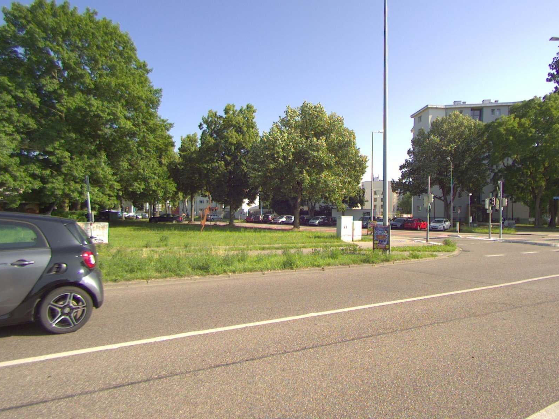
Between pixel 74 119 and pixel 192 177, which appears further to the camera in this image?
pixel 192 177

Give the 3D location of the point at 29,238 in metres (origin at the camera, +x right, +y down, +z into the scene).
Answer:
(-3.38, 0.38, 4.69)

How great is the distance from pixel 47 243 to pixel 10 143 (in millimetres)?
30942

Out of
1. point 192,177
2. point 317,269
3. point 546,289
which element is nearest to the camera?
point 546,289

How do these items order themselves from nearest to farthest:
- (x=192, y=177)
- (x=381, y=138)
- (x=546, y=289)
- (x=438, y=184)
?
(x=546, y=289), (x=381, y=138), (x=192, y=177), (x=438, y=184)

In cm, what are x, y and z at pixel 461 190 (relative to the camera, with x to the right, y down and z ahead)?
(3686, -370, 6919)

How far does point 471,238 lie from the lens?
78.5 feet

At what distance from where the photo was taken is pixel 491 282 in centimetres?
781

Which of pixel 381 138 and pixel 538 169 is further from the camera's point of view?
pixel 538 169

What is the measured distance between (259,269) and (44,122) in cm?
3287

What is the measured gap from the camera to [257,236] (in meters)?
21.0

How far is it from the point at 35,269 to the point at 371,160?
1067 inches

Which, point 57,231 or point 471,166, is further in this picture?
point 471,166

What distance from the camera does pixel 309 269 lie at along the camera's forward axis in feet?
32.2

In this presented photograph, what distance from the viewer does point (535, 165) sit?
46.1m

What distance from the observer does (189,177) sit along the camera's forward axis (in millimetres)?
41120

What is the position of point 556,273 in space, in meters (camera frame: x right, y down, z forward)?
(7.36, 1.64, 9.04)

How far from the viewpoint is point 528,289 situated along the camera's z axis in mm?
7100

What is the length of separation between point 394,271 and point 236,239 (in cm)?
1145

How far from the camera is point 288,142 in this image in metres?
27.9

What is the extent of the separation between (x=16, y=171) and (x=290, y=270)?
28216mm

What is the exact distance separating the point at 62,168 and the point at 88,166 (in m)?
1.94

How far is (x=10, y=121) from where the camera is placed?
1282 inches
